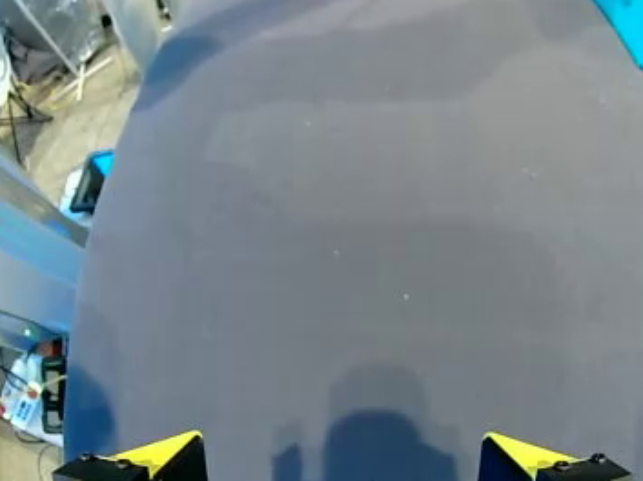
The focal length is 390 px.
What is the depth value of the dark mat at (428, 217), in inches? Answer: Somewhere near 11.6 inches.
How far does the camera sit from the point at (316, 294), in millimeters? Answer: I'd say 283 millimeters.
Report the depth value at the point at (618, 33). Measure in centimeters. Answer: It's roughly 36.8 centimeters from the lens.
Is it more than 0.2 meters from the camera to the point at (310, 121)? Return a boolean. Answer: true
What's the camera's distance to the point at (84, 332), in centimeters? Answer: 30.4 centimeters from the camera.
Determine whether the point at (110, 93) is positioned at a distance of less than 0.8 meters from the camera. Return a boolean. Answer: false
